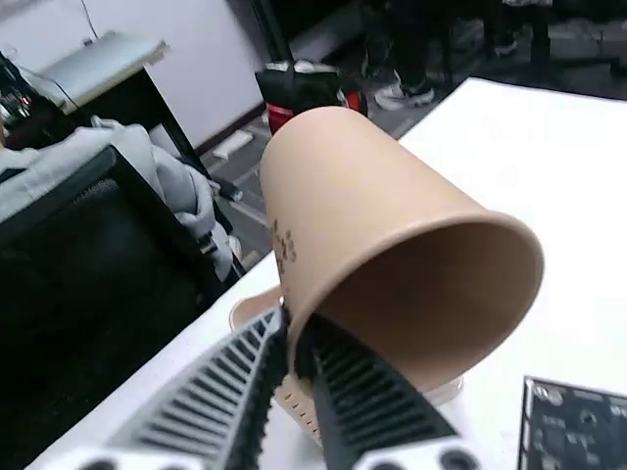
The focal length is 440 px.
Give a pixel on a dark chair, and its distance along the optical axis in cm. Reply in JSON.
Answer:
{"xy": [89, 265], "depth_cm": 66.2}

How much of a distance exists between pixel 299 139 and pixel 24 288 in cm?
61.4

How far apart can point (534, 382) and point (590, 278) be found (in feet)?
0.369

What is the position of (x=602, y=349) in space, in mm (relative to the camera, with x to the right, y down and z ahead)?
(239, 95, 356)

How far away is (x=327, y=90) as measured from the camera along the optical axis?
1.407 metres

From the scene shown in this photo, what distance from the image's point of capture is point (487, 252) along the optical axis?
14.0 centimetres

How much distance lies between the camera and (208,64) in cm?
214.3

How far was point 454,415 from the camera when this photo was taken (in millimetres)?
354

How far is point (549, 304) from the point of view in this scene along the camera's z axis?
39.0 centimetres

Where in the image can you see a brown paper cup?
(392, 255)

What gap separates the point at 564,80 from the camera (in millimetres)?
1863

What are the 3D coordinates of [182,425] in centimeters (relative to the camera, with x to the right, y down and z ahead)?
(-2.3, 3.7, 8.4)

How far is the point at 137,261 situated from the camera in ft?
2.339

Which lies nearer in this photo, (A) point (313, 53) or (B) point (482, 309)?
(B) point (482, 309)

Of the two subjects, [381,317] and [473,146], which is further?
[473,146]

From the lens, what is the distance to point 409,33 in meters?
1.980

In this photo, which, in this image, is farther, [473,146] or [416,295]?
[473,146]

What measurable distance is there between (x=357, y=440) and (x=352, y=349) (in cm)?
2.4

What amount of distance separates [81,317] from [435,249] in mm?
673
